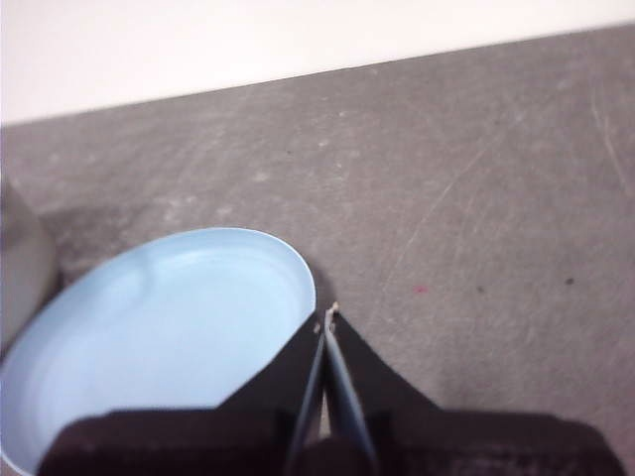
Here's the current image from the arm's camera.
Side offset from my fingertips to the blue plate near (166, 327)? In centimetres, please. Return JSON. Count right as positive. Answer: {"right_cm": -11.1}
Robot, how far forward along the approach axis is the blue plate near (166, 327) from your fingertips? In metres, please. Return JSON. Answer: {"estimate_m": 0.155}
